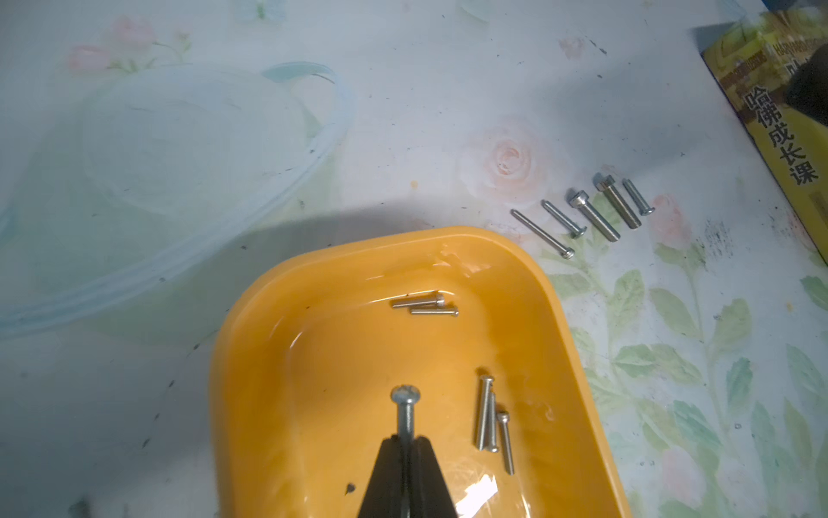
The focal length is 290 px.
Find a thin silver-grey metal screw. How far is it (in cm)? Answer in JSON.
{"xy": [565, 251], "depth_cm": 22.8}
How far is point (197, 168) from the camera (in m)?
0.197
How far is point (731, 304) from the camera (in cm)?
24.6
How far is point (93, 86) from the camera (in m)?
0.198
